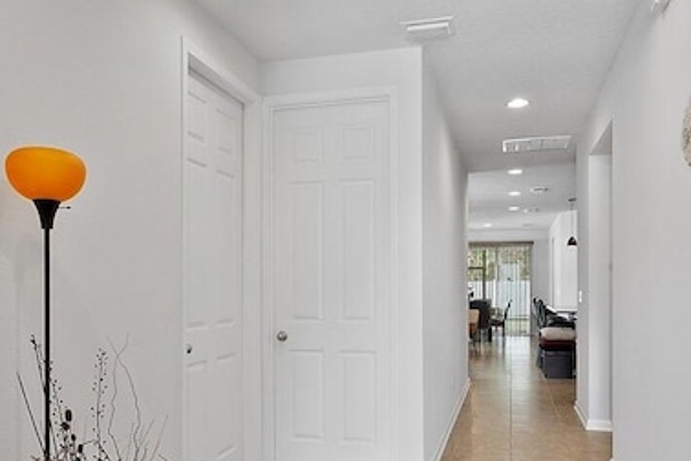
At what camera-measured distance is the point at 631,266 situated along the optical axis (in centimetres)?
301

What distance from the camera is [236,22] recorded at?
3.28m

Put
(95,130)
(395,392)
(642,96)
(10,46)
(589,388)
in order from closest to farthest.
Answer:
1. (10,46)
2. (95,130)
3. (642,96)
4. (395,392)
5. (589,388)

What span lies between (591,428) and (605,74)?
2.80m

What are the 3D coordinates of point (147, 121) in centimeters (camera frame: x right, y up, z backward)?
(-89, 48, -263)

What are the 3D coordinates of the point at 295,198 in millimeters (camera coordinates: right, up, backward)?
(-321, 194, -3703)

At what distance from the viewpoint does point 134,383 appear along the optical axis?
7.92ft

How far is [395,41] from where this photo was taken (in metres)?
3.47

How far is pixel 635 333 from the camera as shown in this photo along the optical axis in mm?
2919

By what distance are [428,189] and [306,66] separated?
43.7 inches

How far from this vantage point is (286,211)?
3707mm

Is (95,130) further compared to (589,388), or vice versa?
(589,388)

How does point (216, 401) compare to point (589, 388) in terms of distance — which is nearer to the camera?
point (216, 401)

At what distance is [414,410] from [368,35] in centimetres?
222

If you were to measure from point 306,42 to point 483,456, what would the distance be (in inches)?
119

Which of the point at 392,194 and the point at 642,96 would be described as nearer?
the point at 642,96

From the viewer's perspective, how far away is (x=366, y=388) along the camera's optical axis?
3488 millimetres

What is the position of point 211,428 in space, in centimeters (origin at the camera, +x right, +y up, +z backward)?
(-76, -113, -314)

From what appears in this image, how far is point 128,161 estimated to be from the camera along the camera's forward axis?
2.49m

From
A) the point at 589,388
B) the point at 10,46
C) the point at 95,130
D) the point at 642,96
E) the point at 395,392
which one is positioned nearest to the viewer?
the point at 10,46

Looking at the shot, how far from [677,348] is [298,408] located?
7.39 ft

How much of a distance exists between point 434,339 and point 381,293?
65 centimetres

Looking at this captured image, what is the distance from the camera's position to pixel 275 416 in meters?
3.62
